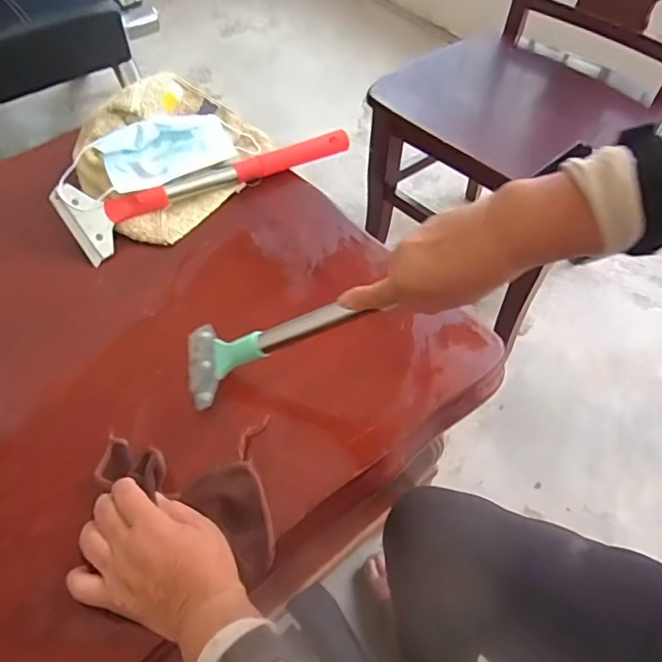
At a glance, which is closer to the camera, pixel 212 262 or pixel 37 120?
pixel 212 262

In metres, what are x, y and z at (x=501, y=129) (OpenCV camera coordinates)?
(0.326, -0.386, 1.062)

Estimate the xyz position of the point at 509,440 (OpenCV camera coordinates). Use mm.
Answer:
(336, 205, 1048)

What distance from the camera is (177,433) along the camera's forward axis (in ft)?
1.785

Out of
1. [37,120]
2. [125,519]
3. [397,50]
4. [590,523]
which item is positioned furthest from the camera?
[397,50]

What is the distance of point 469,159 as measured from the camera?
895 millimetres

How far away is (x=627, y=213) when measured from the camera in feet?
1.098

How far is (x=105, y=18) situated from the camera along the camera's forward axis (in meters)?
1.106

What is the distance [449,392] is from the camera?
1.903ft

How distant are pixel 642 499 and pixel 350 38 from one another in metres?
1.762

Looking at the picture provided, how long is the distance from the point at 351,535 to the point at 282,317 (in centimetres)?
39.7

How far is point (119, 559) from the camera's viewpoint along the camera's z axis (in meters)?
0.417

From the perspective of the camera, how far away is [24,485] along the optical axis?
502mm

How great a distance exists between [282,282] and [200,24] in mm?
1672

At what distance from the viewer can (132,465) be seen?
50.3 cm

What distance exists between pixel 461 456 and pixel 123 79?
4.011 ft

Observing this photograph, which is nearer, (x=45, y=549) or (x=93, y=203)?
(x=45, y=549)

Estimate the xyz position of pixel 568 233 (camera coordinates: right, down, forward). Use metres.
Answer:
(0.150, -0.062, 0.351)

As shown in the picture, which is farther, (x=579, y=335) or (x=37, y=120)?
(x=37, y=120)

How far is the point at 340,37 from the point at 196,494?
1948 mm

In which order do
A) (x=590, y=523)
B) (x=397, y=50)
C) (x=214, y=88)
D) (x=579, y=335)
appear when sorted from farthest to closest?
(x=397, y=50) → (x=214, y=88) → (x=579, y=335) → (x=590, y=523)

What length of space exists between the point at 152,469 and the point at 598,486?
85.5cm

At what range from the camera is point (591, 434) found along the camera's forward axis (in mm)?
1068
